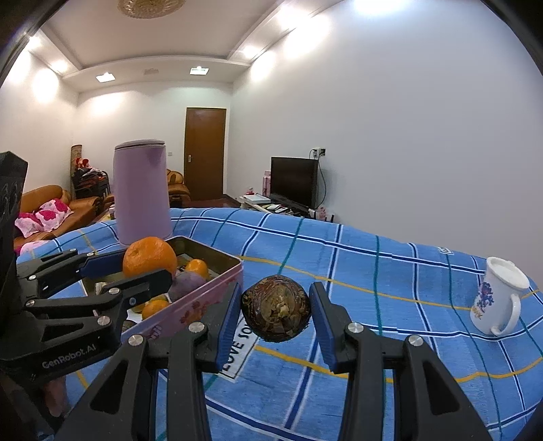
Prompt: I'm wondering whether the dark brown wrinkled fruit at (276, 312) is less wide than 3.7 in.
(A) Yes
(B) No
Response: (A) Yes

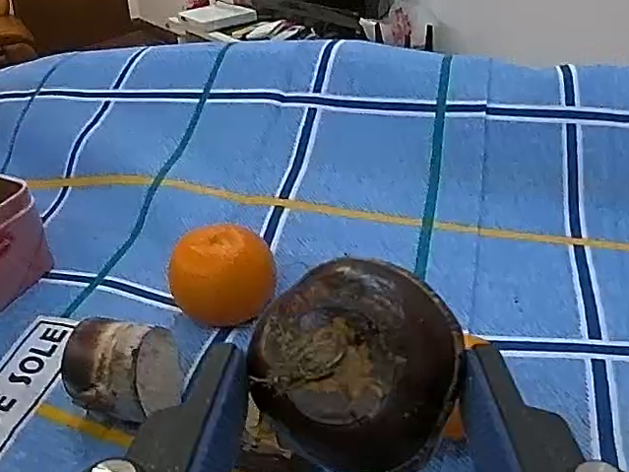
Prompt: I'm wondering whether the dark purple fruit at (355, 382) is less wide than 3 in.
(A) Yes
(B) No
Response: (A) Yes

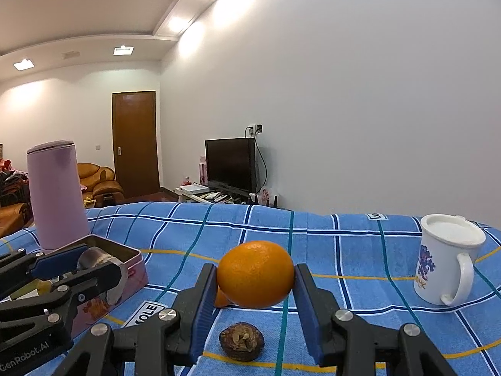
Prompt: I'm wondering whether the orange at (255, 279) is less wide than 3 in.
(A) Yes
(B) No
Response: (A) Yes

